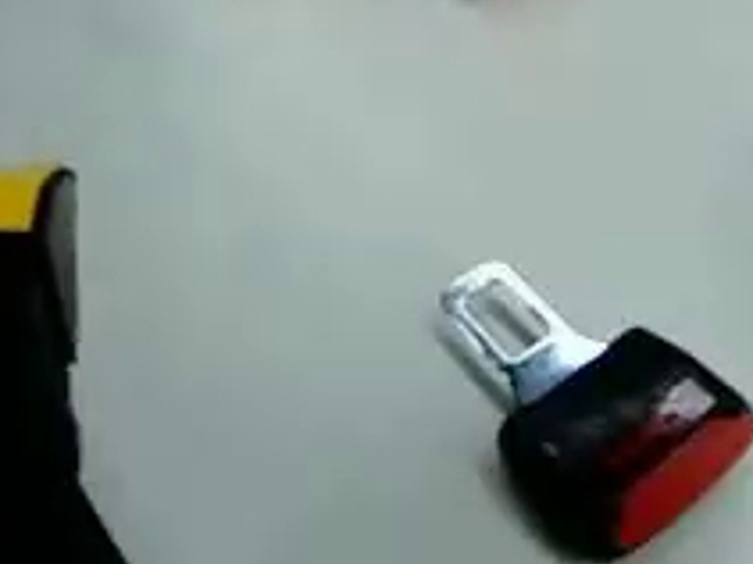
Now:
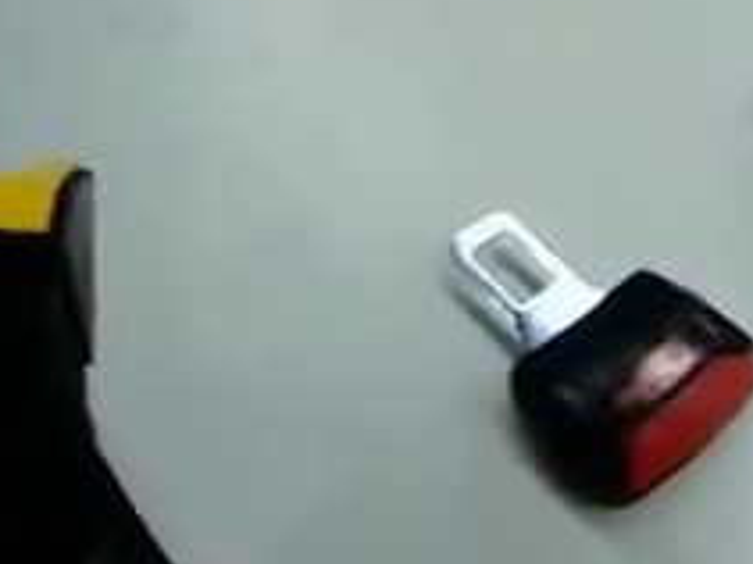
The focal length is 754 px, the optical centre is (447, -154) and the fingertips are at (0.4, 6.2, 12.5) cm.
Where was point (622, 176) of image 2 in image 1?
[619, 227]
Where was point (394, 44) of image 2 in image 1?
[390, 78]
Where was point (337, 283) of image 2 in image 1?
[328, 325]
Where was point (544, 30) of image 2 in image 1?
[542, 69]
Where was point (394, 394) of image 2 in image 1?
[381, 433]
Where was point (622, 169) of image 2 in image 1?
[619, 219]
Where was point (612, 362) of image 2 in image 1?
[603, 420]
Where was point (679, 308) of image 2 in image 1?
[673, 368]
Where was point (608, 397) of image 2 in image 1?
[598, 456]
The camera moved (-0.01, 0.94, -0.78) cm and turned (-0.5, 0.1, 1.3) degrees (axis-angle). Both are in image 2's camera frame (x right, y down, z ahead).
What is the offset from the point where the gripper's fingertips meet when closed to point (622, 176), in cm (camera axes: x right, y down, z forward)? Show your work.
In image 1: (619, 227)
Lens distortion: too large to triangulate
Depth by eye ~ 21.5 cm
Right of the camera ~ 5.5 cm
Down from the camera ~ 10.3 cm
From the fingertips = (right, down, depth) - fingertips = (5.5, 10.3, 21.5) - (0.4, 6.2, 12.5) = (5.1, 4.1, 9.0) cm
If I closed now, would that point be between the fingertips? no
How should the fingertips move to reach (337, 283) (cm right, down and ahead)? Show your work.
In image 1: (328, 325)
Lens distortion: too large to triangulate
Depth by eye ~ 18.8 cm
Right of the camera ~ -3.2 cm
Down from the camera ~ 12.5 cm
From the fingertips = (right, down, depth) - fingertips = (-3.2, 12.5, 18.8) - (0.4, 6.2, 12.5) = (-3.6, 6.3, 6.3) cm
If I closed now, would that point be between the fingertips? no
